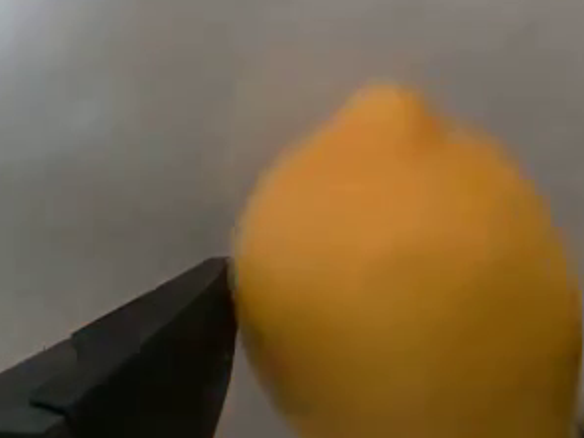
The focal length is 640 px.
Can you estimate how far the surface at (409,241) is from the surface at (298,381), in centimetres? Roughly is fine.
Straight line: 3 centimetres.
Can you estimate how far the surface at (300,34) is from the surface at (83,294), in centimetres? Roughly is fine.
Straight line: 6 centimetres.
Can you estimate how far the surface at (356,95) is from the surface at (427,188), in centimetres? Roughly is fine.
Straight line: 4 centimetres.
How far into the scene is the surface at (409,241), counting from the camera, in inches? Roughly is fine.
It's 3 inches away.
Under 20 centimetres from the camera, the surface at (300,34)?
yes
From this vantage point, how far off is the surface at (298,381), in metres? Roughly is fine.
It's about 0.10 metres away.
